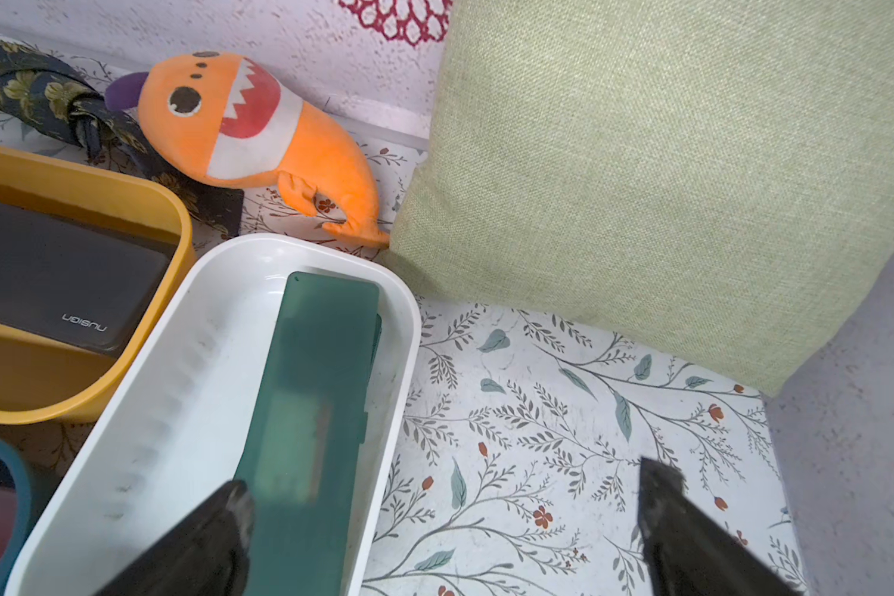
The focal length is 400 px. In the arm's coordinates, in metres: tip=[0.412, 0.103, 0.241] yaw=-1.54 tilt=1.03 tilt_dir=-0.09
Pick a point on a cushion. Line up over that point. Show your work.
Cushion: pixel (683, 143)
Where the gripper would land: (387, 531)
Error right in the picture ≈ 0.156 m
Error up in the picture ≈ 0.191 m
Picture right, in the arm's axes = (cos(yaw), sin(yaw)) = (cos(-1.54), sin(-1.54)) = (0.031, -1.000)
Picture up, in the arm's axes = (-sin(yaw), cos(yaw)) = (1.000, 0.031)
Move = error right × picture right + error up × picture up = 0.156 × (0.031, -1.000) + 0.191 × (1.000, 0.031) = (0.196, -0.150) m
Goal = tip + move = (0.412, 0.103) + (0.196, -0.150) = (0.608, -0.047) m
Distance to move = √(0.196² + (-0.150)²) = 0.247 m
Already lined up (within 0.02 m)? 0.247 ≥ 0.02, so no
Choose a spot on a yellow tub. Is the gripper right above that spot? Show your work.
Yellow tub: pixel (34, 172)
Where the gripper would land: (387, 531)
Error right in the picture ≈ -0.285 m
Error up in the picture ≈ 0.210 m
Picture right, in the arm's axes = (cos(yaw), sin(yaw)) = (cos(-1.54), sin(-1.54)) = (0.031, -1.000)
Picture up, in the arm's axes = (-sin(yaw), cos(yaw)) = (1.000, 0.031)
Move = error right × picture right + error up × picture up = -0.285 × (0.031, -1.000) + 0.210 × (1.000, 0.031) = (0.201, 0.292) m
Goal = tip + move = (0.412, 0.103) + (0.201, 0.292) = (0.613, 0.395) m
Distance to move = √(0.201² + 0.292²) = 0.354 m
Lined up (within 0.02 m)? 0.354 ≥ 0.02, so no
